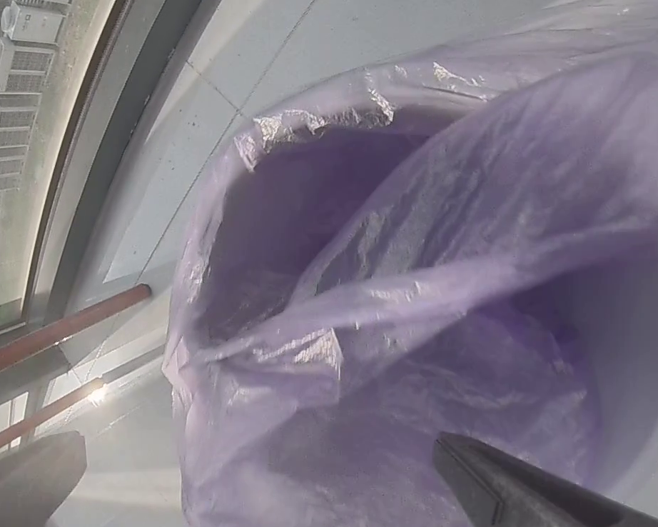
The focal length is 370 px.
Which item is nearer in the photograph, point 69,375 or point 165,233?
point 165,233

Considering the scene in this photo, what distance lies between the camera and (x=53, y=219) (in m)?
0.539

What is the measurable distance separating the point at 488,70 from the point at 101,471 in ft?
4.117

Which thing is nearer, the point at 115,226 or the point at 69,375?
the point at 115,226

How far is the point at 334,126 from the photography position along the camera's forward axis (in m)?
0.138

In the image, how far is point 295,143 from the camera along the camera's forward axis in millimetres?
147

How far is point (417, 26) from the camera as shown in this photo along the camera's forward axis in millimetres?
313

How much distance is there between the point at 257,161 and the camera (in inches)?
5.95

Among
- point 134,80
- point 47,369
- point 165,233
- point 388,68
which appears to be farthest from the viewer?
point 47,369

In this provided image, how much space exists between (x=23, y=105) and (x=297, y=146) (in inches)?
18.63

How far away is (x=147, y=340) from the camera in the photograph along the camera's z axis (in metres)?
0.587

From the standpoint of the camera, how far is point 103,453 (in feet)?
2.726

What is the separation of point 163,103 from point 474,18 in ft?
1.283

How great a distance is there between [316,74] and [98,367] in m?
0.734

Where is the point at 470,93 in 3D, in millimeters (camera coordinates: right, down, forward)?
(47, -54, 113)

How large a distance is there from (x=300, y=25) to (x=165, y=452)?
78.4 centimetres

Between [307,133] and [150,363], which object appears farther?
[150,363]

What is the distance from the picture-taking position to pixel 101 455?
0.845 m

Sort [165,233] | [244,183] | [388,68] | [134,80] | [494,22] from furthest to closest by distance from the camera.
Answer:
1. [165,233]
2. [134,80]
3. [494,22]
4. [244,183]
5. [388,68]

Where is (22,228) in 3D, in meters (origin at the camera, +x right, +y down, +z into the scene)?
(-0.547, -0.064, 0.525)

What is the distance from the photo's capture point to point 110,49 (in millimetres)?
394

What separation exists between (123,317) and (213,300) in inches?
21.01

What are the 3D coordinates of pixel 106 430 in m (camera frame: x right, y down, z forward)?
(-0.543, 0.426, 0.773)
